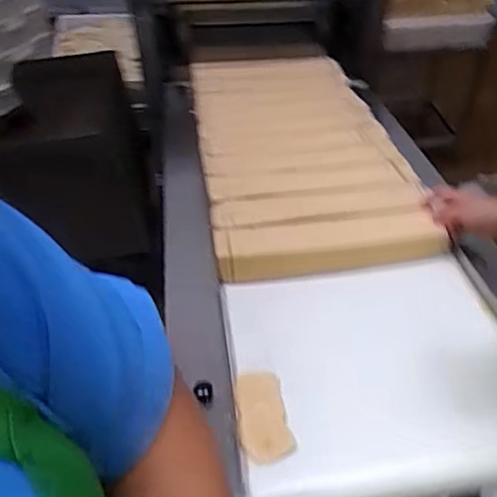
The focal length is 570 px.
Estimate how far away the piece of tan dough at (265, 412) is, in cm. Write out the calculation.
Endpoints: (248, 371), (274, 463)
True size: about 11.3 cm
Size in pixels = sqrt((274 - 248)^2 + (463 - 371)^2) = 96 px
Depth = focal length * true size / size in pixels = 570 * 11.3 / 96 = 67.1 cm
